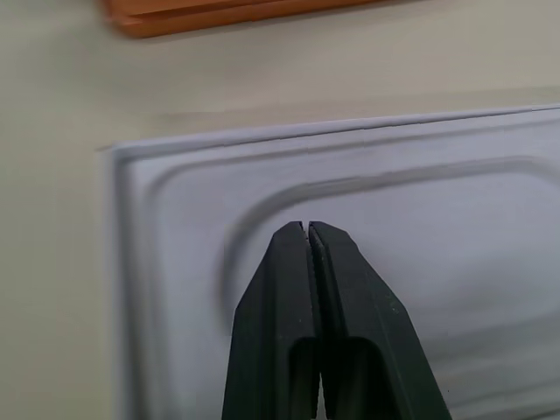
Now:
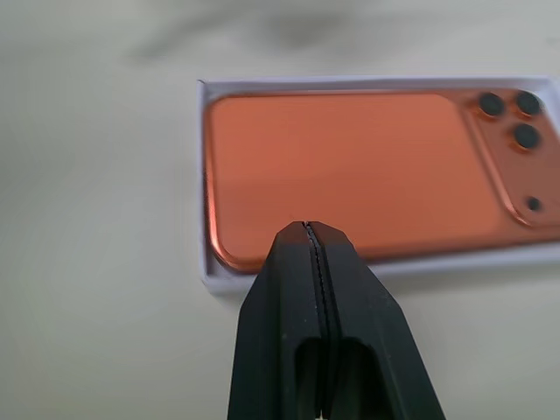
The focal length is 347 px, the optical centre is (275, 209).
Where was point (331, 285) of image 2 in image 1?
on the gripper
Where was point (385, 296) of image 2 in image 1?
on the gripper
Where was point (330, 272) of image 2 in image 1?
on the gripper
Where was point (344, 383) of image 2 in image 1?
on the gripper
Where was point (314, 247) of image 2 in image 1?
on the gripper
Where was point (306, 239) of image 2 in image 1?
on the gripper
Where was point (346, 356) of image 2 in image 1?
on the gripper
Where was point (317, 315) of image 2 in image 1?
on the gripper
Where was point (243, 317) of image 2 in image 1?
on the gripper
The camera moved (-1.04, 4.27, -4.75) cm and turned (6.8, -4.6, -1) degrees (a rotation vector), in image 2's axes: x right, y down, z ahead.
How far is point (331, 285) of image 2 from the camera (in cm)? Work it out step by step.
Same point in image 1: it moves with the camera, so can't triangulate
Estimated depth: about 6.5 cm
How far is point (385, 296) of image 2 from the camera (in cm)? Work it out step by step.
Same point in image 1: it moves with the camera, so can't triangulate
Estimated depth: about 6.6 cm
